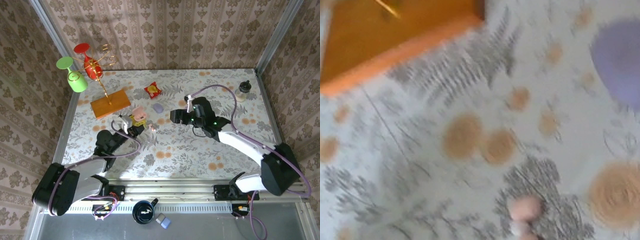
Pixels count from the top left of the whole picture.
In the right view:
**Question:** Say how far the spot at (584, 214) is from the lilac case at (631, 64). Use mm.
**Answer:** 96

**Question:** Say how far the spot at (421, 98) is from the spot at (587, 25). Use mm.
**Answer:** 166

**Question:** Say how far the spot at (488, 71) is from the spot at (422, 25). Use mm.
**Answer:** 94

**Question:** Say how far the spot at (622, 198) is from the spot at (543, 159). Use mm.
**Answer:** 67

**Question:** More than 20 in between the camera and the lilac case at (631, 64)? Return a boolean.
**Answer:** False

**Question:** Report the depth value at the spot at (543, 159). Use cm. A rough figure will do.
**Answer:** 32

